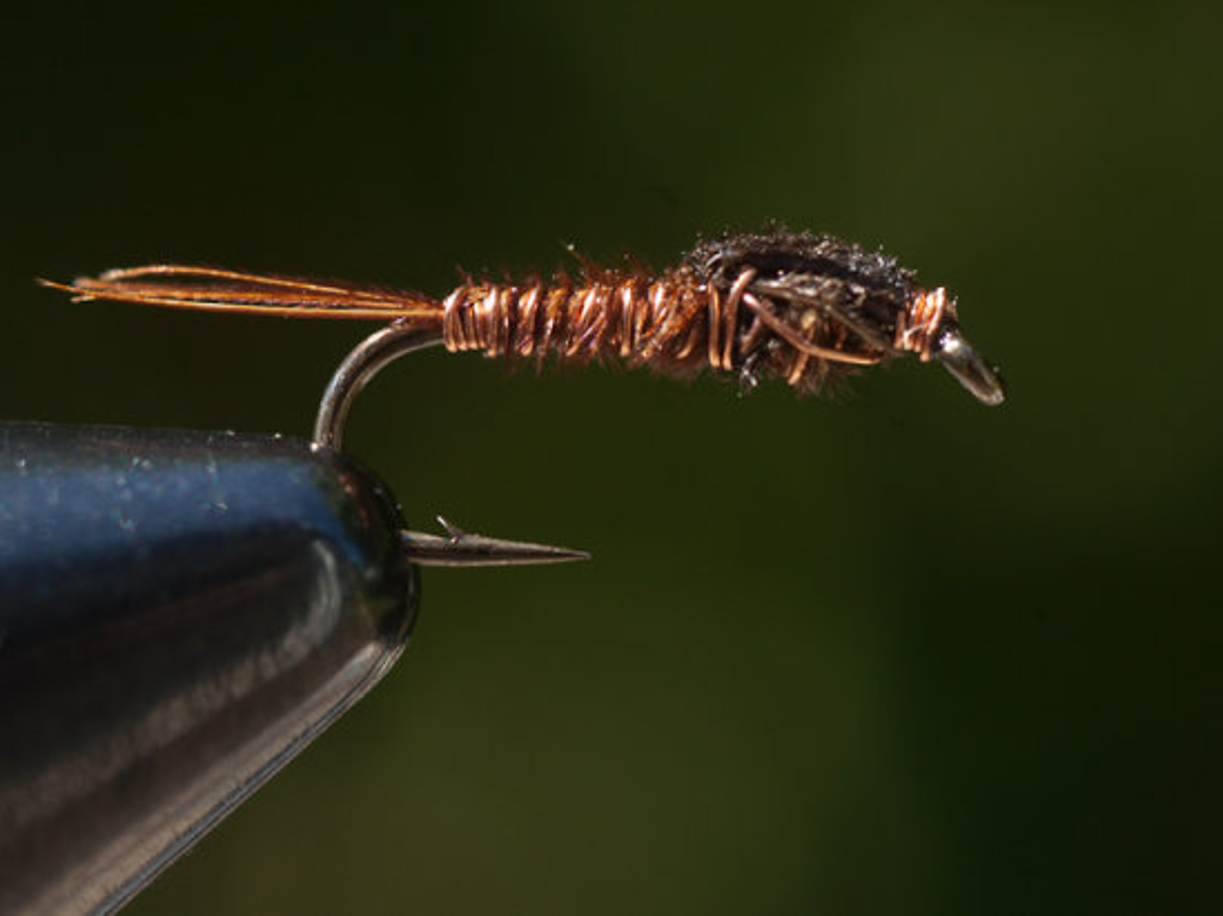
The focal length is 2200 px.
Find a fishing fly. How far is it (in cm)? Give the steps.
Pixel: (618, 317)
Opposite edges: (50, 284), (952, 317)
Apparent size = √((952 − 50)² + (317 − 284)²) = 903 px
Real size ≈ 1.5 cm
Depth = focal length × real size ÷ apparent size = 2200 × 1.5 ÷ 903 = 3.7 cm
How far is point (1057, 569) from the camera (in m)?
0.05
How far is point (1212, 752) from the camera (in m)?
0.05
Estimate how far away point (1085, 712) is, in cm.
4.8
